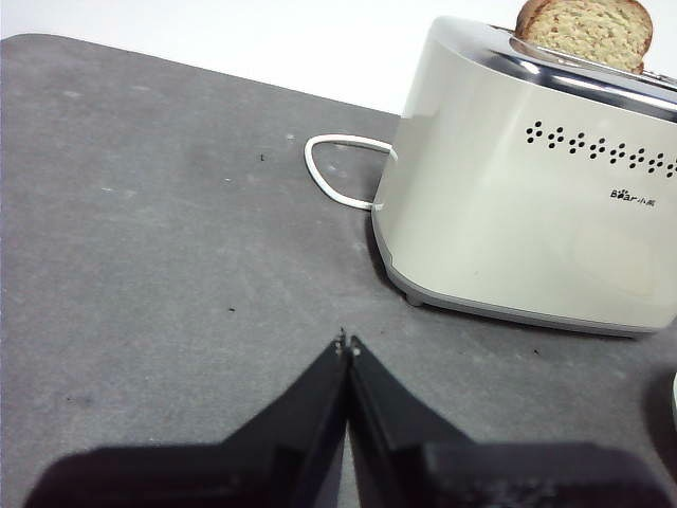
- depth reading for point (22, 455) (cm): 21
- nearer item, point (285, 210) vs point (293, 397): point (293, 397)
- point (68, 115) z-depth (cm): 49
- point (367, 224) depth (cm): 45
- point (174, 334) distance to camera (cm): 29
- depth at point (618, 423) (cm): 32
